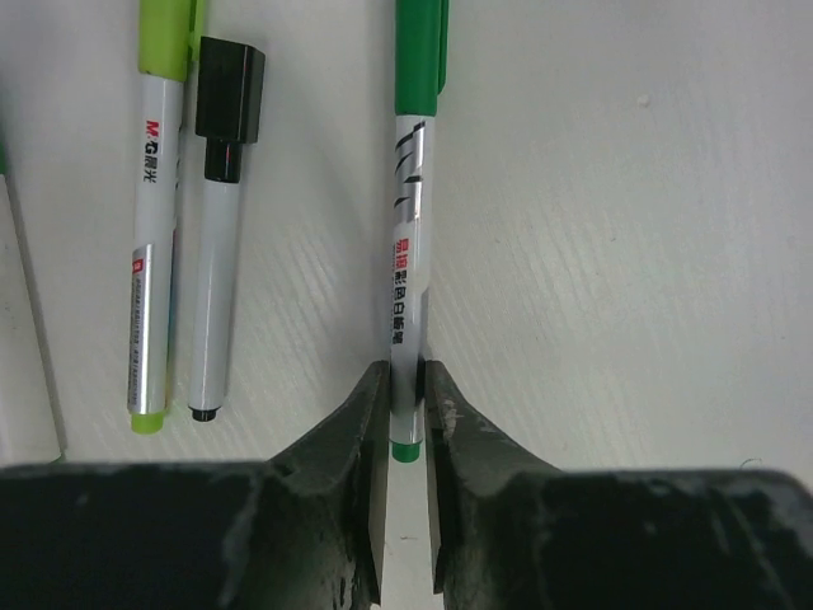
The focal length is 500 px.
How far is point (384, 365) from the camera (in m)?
0.136
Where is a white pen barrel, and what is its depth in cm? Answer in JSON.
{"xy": [221, 196], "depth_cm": 13.0}
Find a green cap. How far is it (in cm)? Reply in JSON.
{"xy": [170, 24], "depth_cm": 11.5}
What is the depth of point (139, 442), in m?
0.156
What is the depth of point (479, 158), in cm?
13.3
